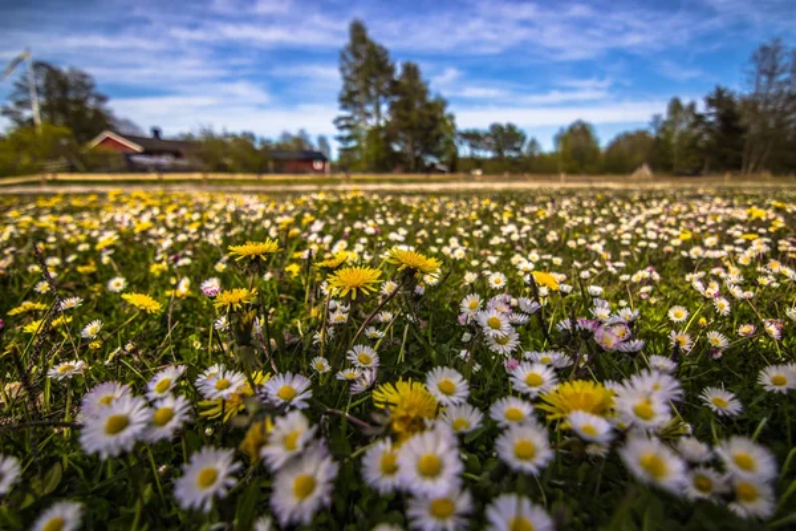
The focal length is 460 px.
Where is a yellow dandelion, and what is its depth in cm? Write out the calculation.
Location: (577, 398)
Opposite edges: (537, 406), (612, 396)
Apparent size = sqrt((612 - 537)^2 + (406 - 396)^2) = 76 px
Real size ≈ 3.6 cm
Distance = focal length * real size / apparent size = 460 * 3.6 / 76 = 21.8 cm
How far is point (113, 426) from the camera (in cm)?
21.9
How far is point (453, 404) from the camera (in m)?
0.22
